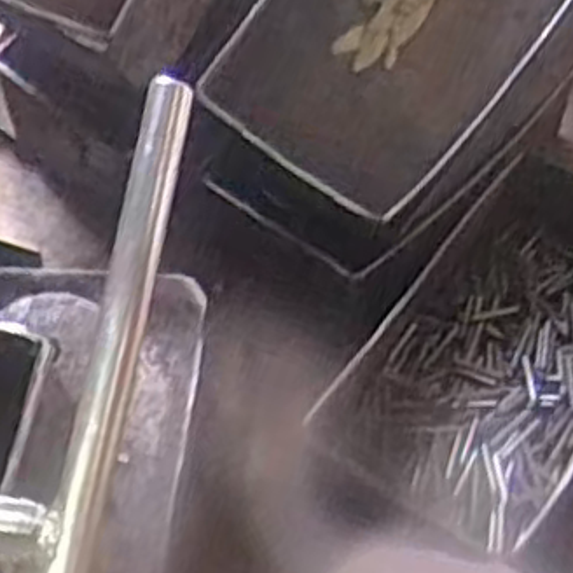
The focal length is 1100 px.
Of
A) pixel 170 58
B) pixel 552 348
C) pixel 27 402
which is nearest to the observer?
pixel 27 402

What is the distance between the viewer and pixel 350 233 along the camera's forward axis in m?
1.574

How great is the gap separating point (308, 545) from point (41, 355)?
67.1cm

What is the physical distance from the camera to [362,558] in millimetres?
1468

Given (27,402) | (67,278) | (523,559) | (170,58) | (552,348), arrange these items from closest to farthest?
(27,402) → (67,278) → (523,559) → (552,348) → (170,58)

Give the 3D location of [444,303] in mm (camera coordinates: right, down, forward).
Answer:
(243, 25, 1685)

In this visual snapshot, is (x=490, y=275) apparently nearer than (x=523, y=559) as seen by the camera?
No

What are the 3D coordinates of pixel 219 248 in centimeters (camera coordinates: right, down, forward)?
(-9.4, -5.2, 156.0)

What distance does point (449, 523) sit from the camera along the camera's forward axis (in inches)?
57.74

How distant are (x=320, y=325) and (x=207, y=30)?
0.544 meters

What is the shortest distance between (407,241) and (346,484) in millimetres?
363

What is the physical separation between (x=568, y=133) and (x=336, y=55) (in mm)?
567

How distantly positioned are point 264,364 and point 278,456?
0.140 meters

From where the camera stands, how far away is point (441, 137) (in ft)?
5.416

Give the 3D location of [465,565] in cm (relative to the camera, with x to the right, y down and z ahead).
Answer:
(23.9, 37.2, 145.0)

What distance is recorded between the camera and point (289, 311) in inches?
62.59

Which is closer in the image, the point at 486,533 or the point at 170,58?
the point at 486,533

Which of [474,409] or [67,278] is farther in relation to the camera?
[474,409]

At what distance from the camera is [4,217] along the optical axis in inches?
73.03

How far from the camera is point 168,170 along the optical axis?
52.5 centimetres

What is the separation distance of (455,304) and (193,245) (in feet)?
1.381

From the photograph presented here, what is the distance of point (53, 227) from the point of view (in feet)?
6.163

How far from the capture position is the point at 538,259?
1710mm
